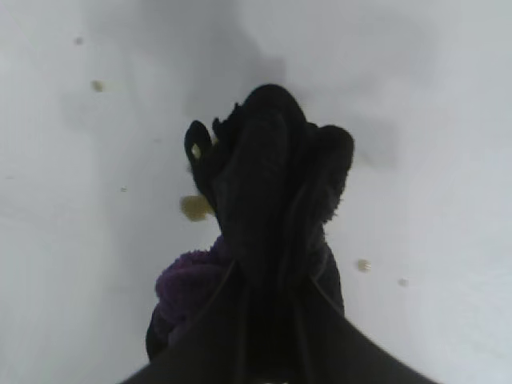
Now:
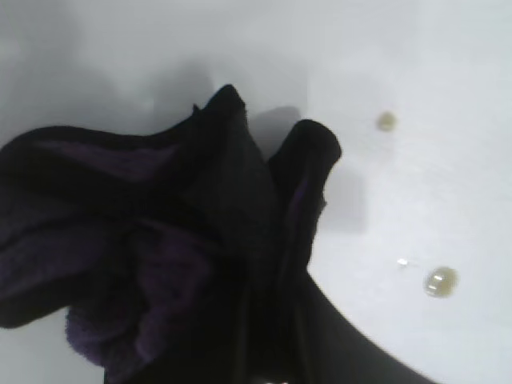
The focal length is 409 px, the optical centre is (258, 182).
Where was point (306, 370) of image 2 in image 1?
on the gripper
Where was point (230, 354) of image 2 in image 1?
on the gripper
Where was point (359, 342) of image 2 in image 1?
on the gripper
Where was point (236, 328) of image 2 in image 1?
on the gripper
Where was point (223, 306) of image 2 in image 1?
on the gripper
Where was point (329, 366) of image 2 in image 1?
on the gripper
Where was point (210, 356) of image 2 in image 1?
on the gripper
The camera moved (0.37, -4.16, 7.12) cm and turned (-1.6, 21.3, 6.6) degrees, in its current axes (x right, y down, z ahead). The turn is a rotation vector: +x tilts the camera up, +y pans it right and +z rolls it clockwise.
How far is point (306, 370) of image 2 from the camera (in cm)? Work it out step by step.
In image 1: it moves with the camera, so can't triangulate
Estimated depth ≈ 6.6 cm
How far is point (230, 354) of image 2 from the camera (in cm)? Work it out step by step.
In image 1: it moves with the camera, so can't triangulate
Estimated depth ≈ 7.2 cm
